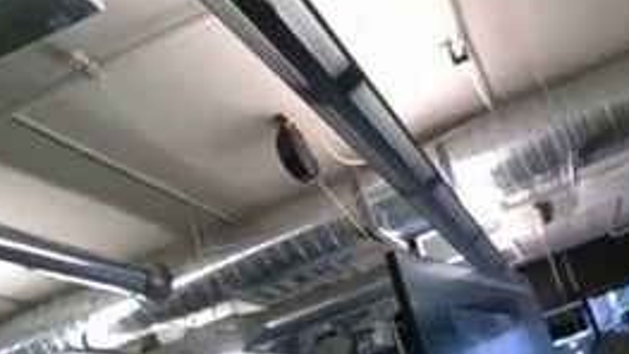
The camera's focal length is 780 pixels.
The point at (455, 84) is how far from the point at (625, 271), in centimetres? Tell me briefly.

The 3D distance between the point at (625, 271) and the point at (455, 84) comes to 220.6 centimetres.

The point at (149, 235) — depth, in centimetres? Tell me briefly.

The range from the camera to the point at (149, 235) is 450.7 centimetres.

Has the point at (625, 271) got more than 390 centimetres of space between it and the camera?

Yes.

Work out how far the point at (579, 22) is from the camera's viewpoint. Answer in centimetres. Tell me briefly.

The estimated depth of the point at (579, 22) from the camera is 359.4 centimetres.

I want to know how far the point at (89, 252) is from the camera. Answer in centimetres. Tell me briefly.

The point at (89, 252) lies at roughly 420.4 centimetres from the camera.

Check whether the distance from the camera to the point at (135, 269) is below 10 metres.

Yes.

